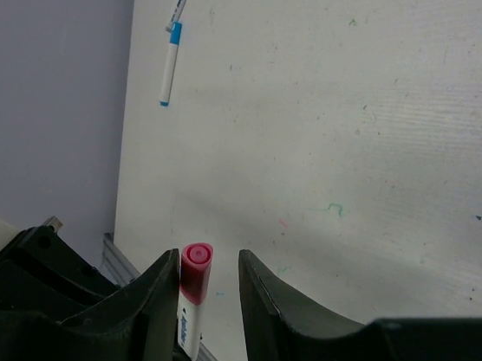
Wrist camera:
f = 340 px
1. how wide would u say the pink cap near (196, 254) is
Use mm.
Best guess: 11 millimeters.
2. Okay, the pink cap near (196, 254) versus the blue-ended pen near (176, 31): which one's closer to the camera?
The pink cap, I think.
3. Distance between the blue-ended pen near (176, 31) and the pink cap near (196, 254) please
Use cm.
Around 46.3 centimeters.
